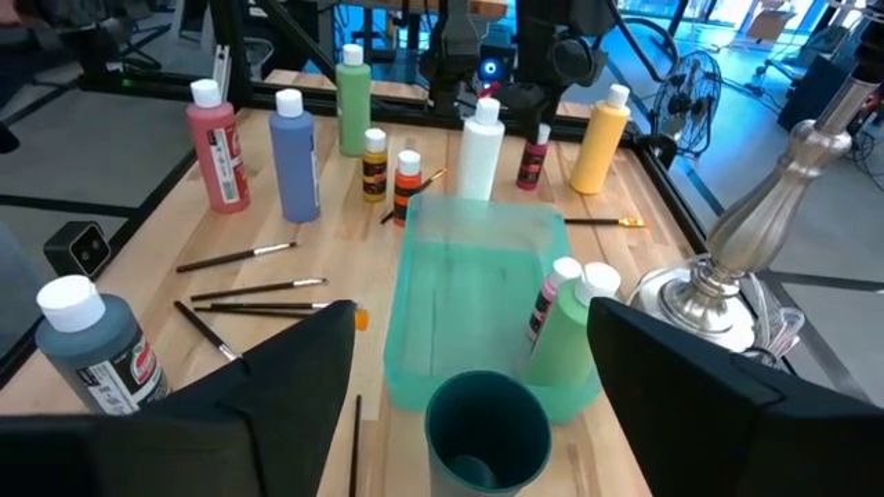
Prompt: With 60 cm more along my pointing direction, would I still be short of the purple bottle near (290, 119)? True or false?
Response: false

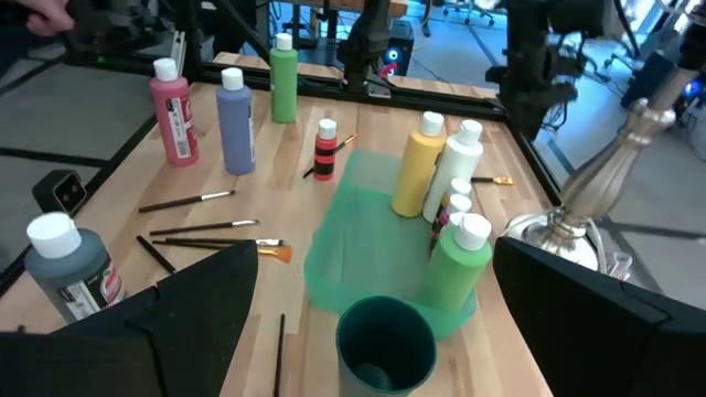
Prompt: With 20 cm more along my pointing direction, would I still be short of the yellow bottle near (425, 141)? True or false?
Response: true

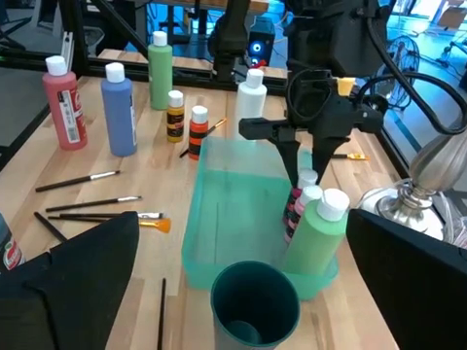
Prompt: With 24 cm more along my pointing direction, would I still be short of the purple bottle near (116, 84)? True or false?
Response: true

